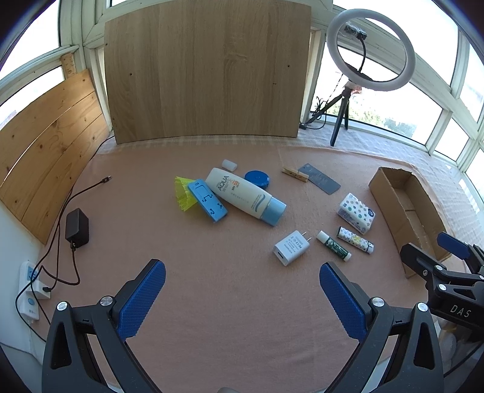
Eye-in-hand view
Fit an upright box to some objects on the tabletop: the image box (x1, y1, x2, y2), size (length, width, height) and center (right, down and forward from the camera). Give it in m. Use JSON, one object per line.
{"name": "white usb charger", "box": [273, 230, 311, 266], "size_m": [0.054, 0.035, 0.024], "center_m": [0.077, 0.080, 0.273]}
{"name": "green lip balm tube", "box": [317, 231, 352, 261], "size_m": [0.068, 0.015, 0.016], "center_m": [0.154, 0.085, 0.279]}
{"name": "white sunscreen tube", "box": [205, 168, 286, 226], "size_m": [0.138, 0.038, 0.049], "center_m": [0.003, 0.005, 0.317]}

